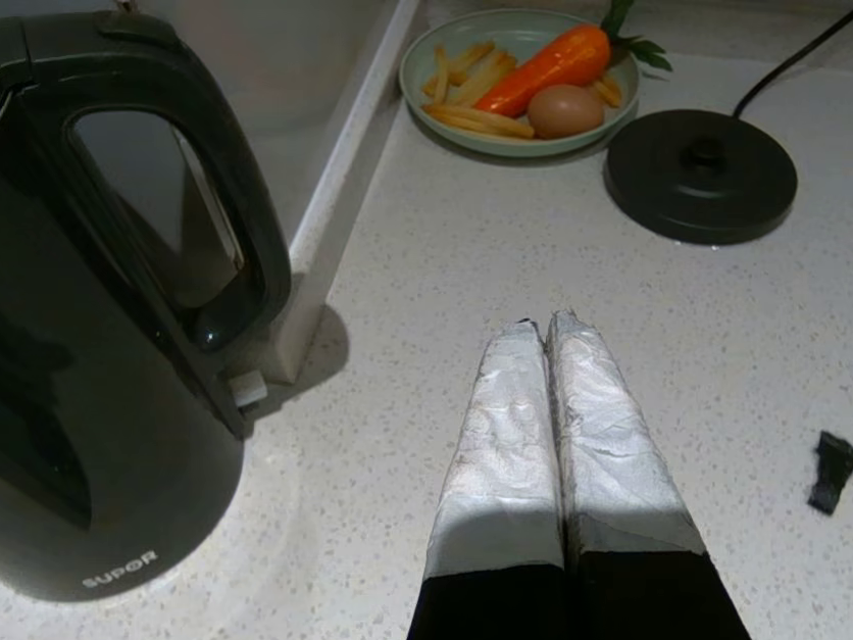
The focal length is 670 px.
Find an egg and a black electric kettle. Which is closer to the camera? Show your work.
Egg: at (566, 110), depth ~ 50.1 cm
Black electric kettle: at (40, 430), depth ~ 24.3 cm
Comparison: 24.3 < 50.1
Closer: black electric kettle
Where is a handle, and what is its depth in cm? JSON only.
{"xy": [112, 59], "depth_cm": 20.6}
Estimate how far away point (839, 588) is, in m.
0.34
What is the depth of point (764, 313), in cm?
44.0
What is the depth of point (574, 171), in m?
0.52
